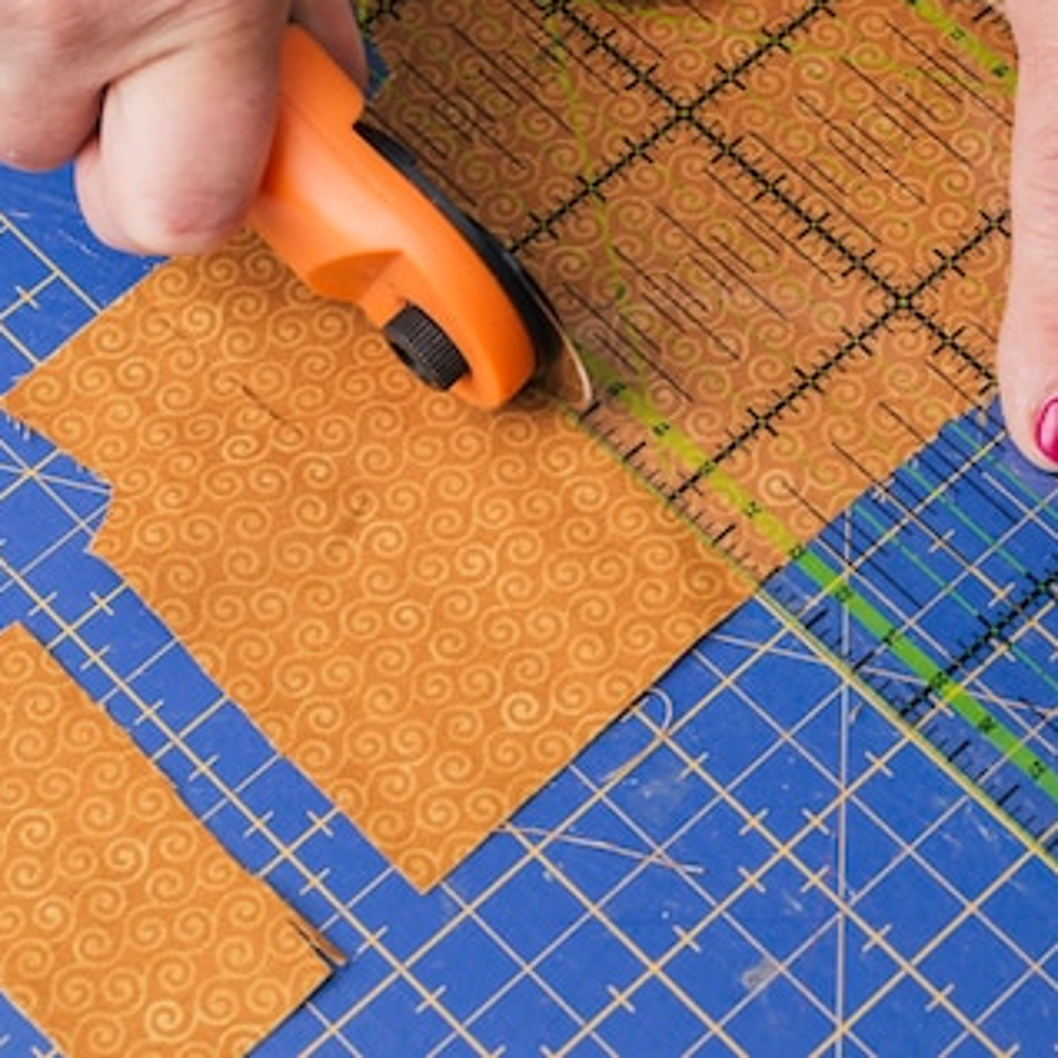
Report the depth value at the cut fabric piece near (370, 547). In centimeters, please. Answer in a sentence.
The distance between the camera and the cut fabric piece near (370, 547) comes out to 52.1 centimeters.
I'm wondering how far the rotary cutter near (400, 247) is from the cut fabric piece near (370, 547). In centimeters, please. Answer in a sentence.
Measured in 3D, the distance from the cut fabric piece near (370, 547) to the rotary cutter near (400, 247) is 5.6 centimeters.
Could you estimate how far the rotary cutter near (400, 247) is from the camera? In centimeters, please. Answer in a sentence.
The rotary cutter near (400, 247) sits 48.7 centimeters from the camera.
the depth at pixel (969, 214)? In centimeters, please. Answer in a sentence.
Pixel (969, 214) lies at roughly 54.7 centimeters from the camera.
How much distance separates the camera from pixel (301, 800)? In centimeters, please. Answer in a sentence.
The distance between the camera and pixel (301, 800) comes out to 50.5 centimeters.
